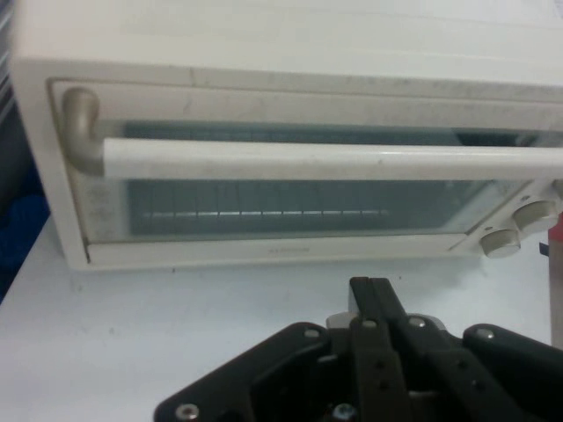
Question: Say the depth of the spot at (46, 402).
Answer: 498 millimeters

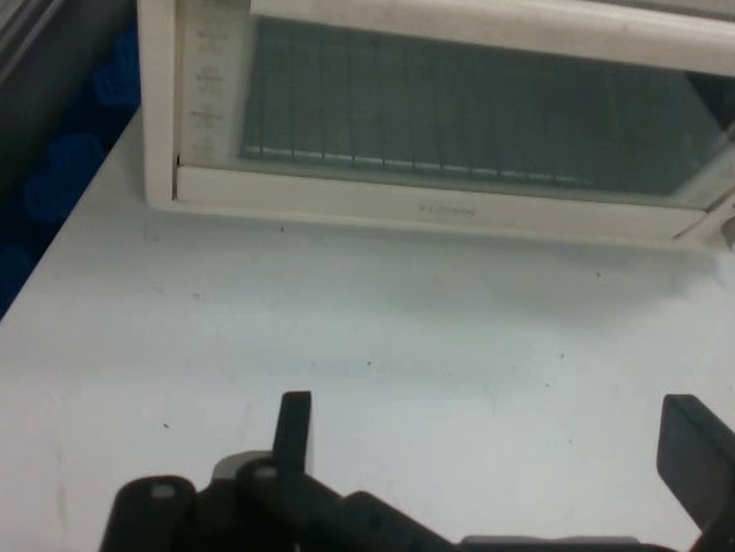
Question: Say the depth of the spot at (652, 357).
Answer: 640 millimeters

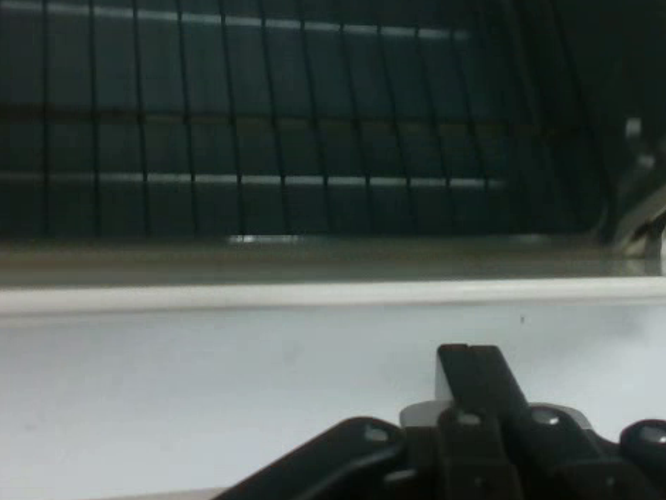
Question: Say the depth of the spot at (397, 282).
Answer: 448 millimeters

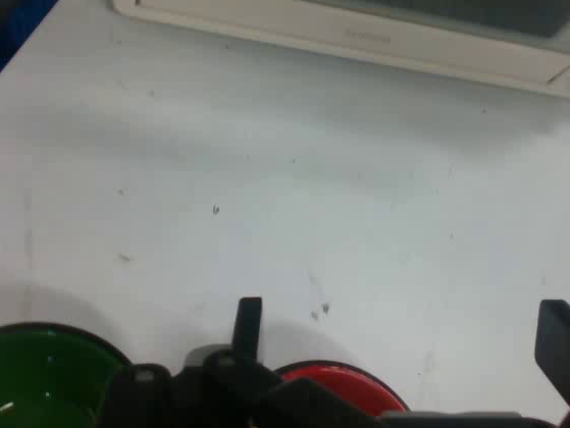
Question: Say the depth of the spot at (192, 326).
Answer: 476 millimeters

